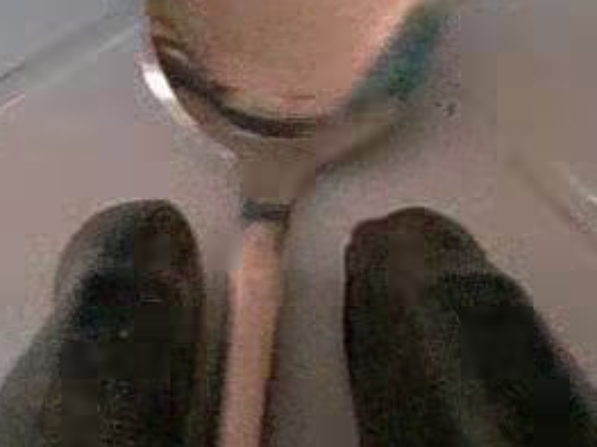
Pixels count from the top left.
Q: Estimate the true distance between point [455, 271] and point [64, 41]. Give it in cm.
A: 6.8 centimeters.
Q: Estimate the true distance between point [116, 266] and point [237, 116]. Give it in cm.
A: 4.1 centimeters.
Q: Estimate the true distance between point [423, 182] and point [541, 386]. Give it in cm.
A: 4.9 centimeters.
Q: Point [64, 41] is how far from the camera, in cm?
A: 12.5 centimeters.
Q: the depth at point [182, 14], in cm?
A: 12.6 centimeters.
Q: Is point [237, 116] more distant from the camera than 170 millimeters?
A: Nope.
